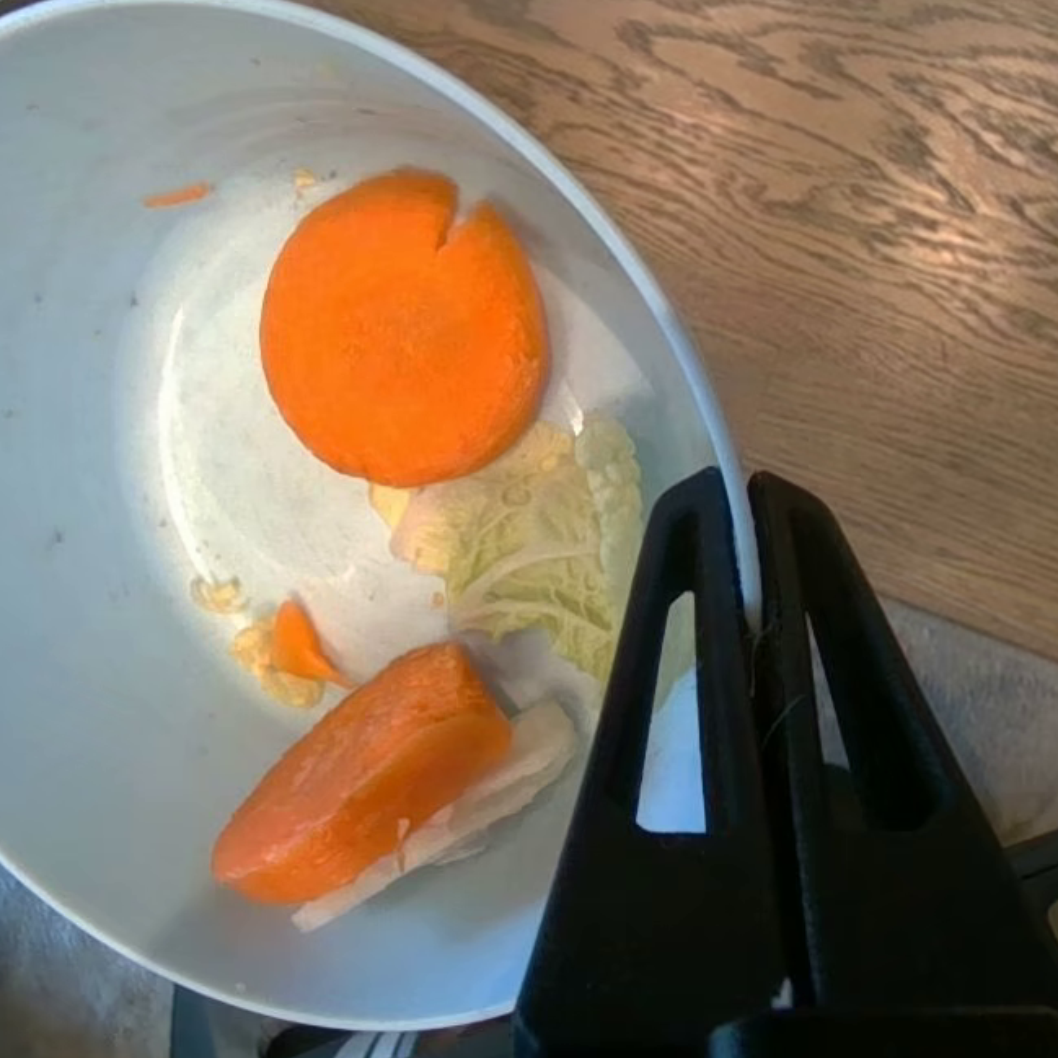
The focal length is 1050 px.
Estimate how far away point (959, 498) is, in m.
0.744
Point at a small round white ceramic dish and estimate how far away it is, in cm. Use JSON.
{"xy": [33, 489], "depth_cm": 15.0}
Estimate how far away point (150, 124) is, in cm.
12.7
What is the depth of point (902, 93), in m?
0.699
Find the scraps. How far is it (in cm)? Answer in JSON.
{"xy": [405, 331], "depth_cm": 14.2}
